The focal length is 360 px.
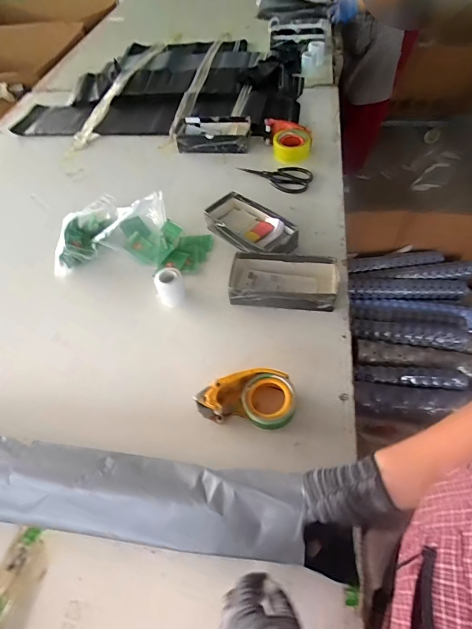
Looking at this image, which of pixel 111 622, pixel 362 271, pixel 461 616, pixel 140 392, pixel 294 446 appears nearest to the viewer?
pixel 461 616

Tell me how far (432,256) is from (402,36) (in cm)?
150.3

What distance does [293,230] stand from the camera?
85.1 centimetres

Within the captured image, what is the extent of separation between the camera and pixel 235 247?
870 millimetres

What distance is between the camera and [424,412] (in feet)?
3.40

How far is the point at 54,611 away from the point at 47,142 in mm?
1350

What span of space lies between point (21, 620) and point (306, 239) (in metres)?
0.82

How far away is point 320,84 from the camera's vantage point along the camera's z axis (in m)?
1.46

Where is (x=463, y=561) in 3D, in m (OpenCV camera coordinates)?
(0.157, 0.171, 0.253)

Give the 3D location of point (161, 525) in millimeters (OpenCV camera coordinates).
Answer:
(-97, 275, 473)

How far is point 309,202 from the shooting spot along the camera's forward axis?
39.66 inches

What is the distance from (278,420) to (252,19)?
7.945 ft

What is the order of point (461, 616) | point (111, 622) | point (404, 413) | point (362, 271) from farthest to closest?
point (362, 271)
point (404, 413)
point (111, 622)
point (461, 616)

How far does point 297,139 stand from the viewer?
109.6 centimetres

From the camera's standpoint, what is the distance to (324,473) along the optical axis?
460mm

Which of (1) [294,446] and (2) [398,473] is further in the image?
(1) [294,446]

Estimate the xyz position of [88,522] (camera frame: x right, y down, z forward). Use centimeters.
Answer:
(-19.9, 28.1, 49.1)

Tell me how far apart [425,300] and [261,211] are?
745 millimetres

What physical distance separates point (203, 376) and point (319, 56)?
5.303 ft

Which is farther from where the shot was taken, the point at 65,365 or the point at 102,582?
the point at 65,365

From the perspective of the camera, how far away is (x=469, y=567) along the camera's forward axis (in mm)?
246

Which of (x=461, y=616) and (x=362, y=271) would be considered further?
(x=362, y=271)

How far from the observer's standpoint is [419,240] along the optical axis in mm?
1378
